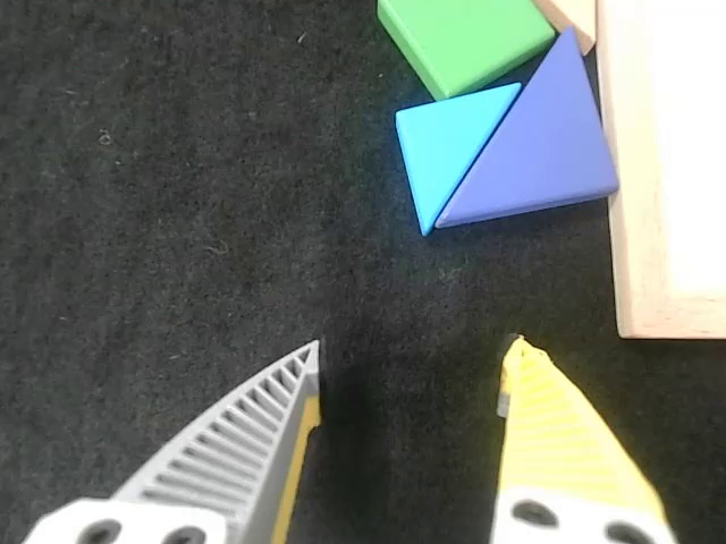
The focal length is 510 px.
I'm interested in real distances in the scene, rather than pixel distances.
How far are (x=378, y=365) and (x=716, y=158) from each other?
0.104 metres

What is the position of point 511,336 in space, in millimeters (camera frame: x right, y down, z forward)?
(42, 18, 136)

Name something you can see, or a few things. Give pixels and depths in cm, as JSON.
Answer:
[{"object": "light blue triangle", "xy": [450, 141], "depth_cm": 13.3}, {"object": "violet-blue triangle", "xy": [543, 149], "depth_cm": 13.2}, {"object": "green square", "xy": [465, 39], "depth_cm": 13.8}]

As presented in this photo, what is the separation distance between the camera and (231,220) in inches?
5.69

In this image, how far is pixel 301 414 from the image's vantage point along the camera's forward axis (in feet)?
0.346

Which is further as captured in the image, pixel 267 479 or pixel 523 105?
pixel 523 105

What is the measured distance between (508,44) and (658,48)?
0.041 meters

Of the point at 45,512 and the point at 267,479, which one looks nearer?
the point at 267,479

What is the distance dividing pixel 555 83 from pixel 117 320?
0.438 feet

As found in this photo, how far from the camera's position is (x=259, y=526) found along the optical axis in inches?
3.12

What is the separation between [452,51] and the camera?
138mm

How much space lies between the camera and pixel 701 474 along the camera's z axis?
13.1cm

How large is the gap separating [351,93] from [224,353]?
0.081 metres

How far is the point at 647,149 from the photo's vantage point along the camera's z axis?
0.135 metres

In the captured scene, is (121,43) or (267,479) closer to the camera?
(267,479)

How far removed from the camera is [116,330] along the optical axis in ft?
0.470

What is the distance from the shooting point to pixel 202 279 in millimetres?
143

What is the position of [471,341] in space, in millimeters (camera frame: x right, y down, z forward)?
(32, 20, 138)
